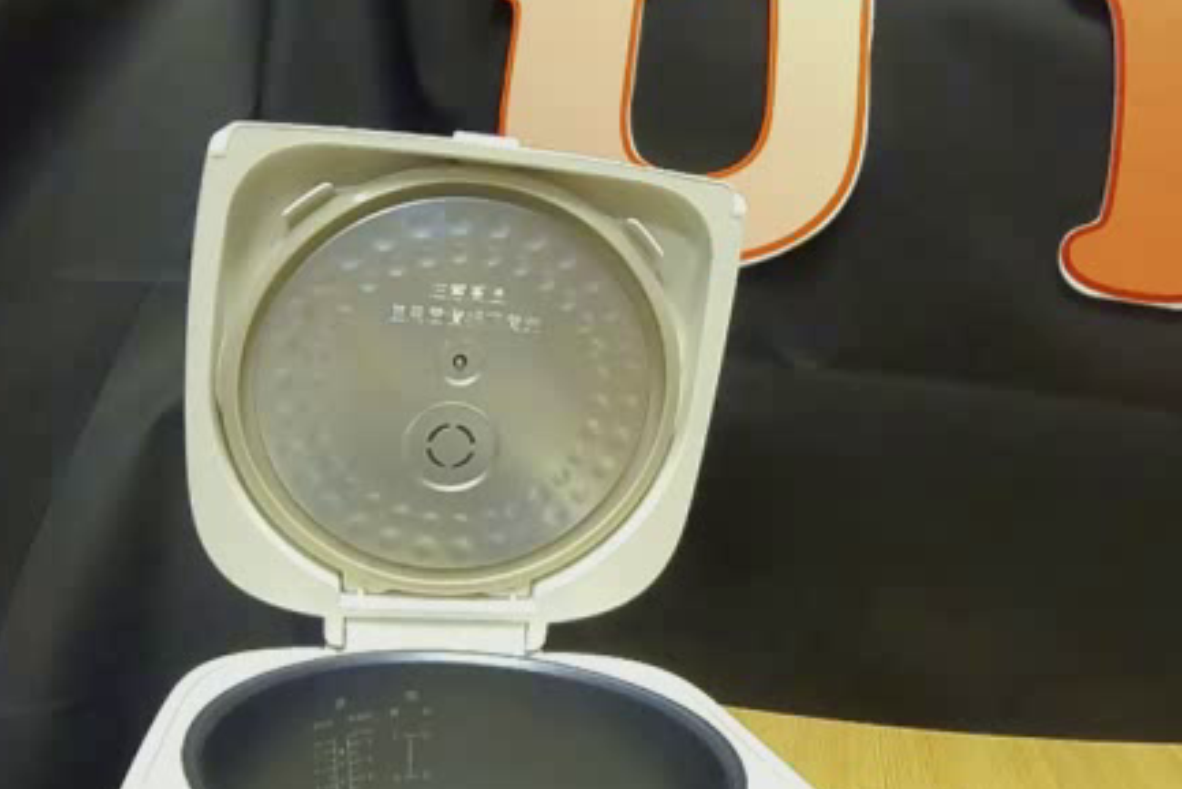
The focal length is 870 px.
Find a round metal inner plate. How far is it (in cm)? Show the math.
Pixel: (457, 348)
Opposite edges: (246, 333), (662, 437)
Size in the image = √((662 − 246)² + (437 − 333)²) = 429 px
Real size ≈ 19.7 cm
Distance from the camera = focal length × real size / size in the image = 870 × 19.7 / 429 = 40.0 cm
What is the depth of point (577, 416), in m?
0.400
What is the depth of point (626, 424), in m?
0.408
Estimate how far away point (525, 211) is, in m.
0.356
